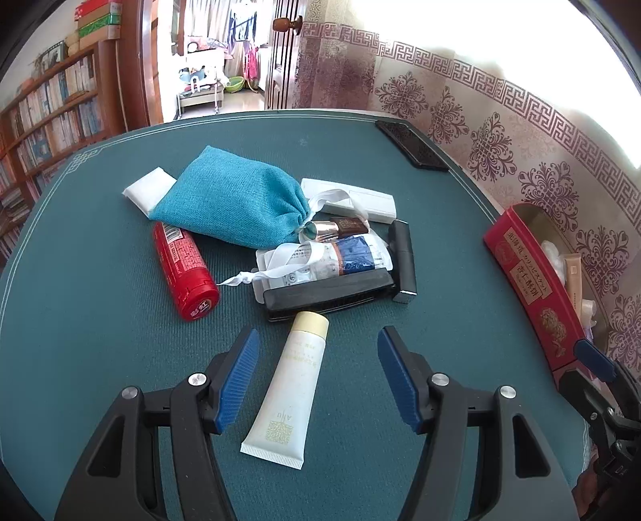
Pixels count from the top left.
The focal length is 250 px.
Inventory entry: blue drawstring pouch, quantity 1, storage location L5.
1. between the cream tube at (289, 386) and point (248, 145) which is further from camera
Point (248, 145)
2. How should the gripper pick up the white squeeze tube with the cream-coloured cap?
Grip it gently near the capped end so that nothing gets squeezed out.
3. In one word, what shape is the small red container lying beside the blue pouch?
Cylindrical
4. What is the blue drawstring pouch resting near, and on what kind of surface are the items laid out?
Near other small items, on a dark green tabletop
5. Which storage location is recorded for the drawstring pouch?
Location L5
